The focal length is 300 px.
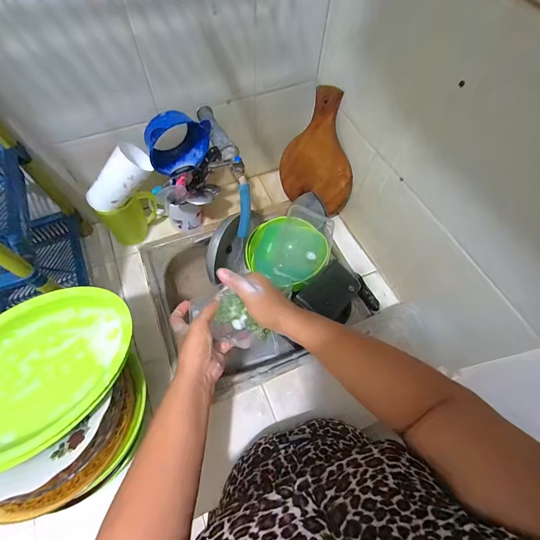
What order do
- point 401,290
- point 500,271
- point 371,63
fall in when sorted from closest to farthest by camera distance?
point 500,271 → point 371,63 → point 401,290

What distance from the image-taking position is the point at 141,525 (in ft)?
0.928

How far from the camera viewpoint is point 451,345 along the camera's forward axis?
21.48 inches

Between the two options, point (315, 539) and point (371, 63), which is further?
point (371, 63)

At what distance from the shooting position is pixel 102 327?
0.377 meters

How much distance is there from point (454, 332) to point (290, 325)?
1.114ft

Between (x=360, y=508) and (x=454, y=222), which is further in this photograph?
(x=454, y=222)

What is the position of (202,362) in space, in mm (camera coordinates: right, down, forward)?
(-87, 120, 383)

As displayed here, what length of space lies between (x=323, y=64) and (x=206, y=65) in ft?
0.805

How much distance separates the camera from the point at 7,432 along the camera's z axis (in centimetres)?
33.6

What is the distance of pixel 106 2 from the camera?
406mm

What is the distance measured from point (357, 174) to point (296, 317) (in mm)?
387

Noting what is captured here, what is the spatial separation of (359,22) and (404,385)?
1.772ft

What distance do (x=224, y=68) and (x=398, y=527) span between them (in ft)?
2.190

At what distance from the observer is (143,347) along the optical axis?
0.585m

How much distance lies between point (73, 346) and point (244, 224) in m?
0.323

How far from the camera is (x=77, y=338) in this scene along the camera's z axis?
1.236ft

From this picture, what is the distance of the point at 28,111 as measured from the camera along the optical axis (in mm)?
472

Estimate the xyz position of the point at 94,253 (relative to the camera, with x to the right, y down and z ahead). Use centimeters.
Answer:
(-40.2, -3.8, 68.1)

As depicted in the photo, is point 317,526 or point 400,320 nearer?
point 317,526

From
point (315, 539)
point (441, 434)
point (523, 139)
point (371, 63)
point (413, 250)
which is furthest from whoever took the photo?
point (413, 250)

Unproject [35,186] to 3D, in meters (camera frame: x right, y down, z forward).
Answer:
(-0.467, -0.165, 0.590)

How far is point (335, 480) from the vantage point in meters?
0.281
